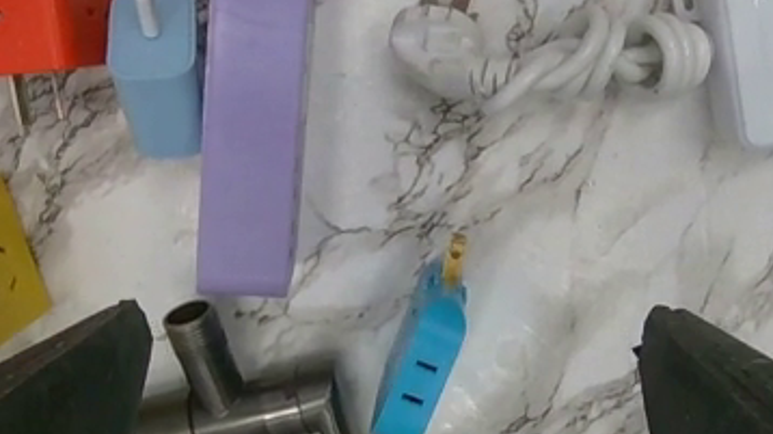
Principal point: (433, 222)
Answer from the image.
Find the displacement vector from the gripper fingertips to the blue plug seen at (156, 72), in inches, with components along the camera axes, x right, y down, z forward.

-3.2, -2.6, 4.7

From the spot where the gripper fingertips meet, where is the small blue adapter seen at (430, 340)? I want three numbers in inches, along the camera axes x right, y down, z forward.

0.2, 0.8, 5.1

